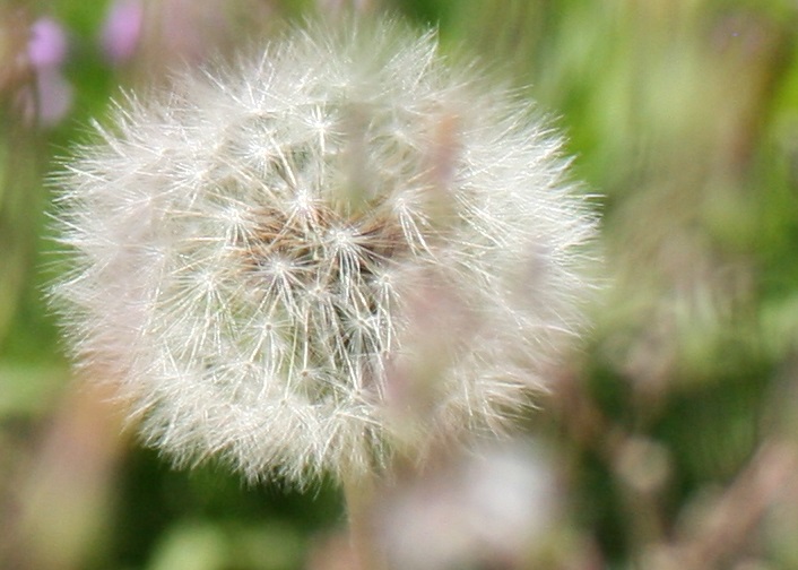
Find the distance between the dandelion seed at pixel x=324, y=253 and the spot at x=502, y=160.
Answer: 1.8cm
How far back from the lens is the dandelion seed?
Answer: 14.0cm
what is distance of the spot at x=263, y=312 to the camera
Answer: 14.0cm
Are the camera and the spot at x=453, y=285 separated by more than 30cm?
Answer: no
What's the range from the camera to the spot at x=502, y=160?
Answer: 14.7cm
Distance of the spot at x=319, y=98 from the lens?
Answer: 14.6cm
